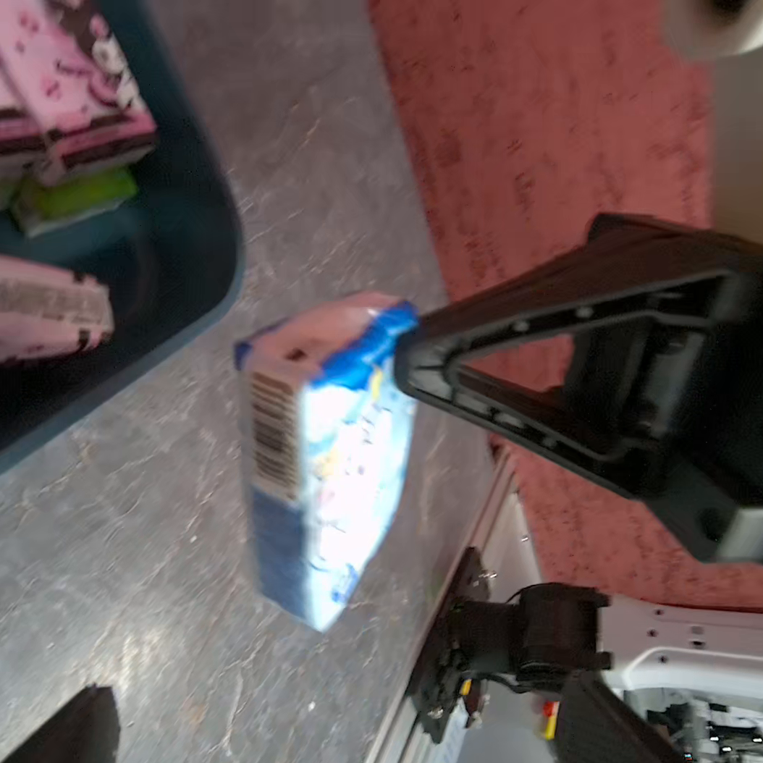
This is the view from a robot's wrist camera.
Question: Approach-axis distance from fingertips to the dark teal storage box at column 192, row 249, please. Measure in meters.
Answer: 0.204

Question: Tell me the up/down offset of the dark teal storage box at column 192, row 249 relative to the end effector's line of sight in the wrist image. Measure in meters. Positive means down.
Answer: -0.052

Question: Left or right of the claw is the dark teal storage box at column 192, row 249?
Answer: left

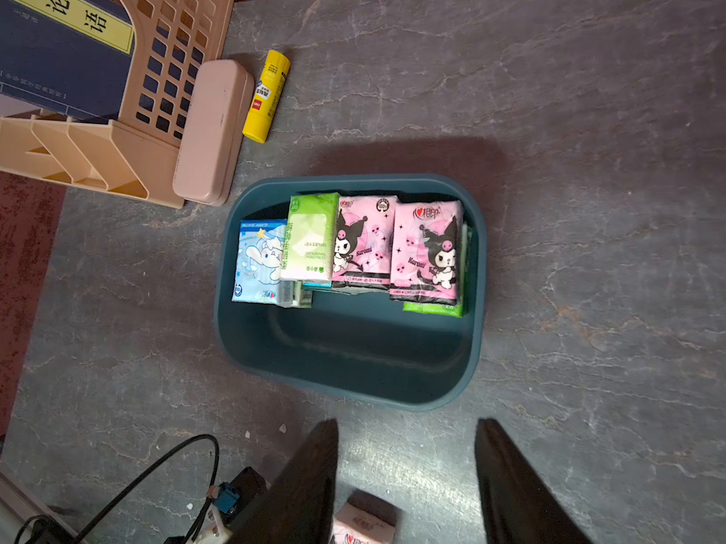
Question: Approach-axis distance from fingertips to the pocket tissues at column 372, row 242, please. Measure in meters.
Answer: 0.168

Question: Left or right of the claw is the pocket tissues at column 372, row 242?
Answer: left

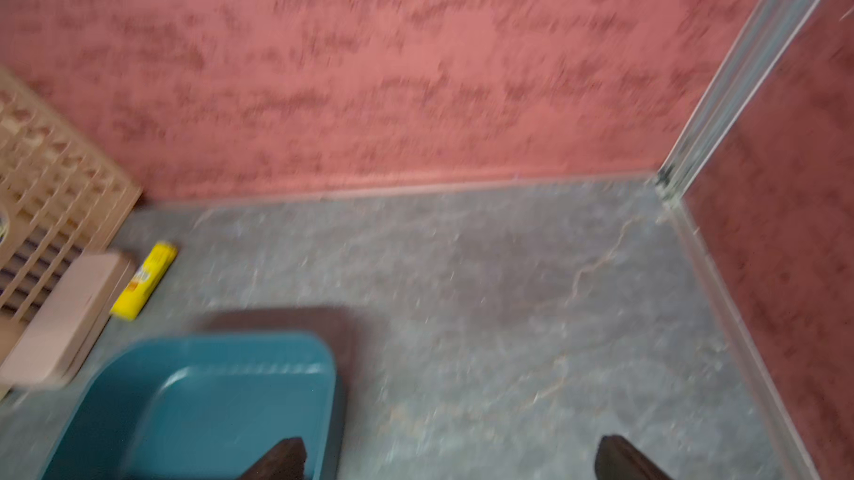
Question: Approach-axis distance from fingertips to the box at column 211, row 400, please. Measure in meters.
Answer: 0.189

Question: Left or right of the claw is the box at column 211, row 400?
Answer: left

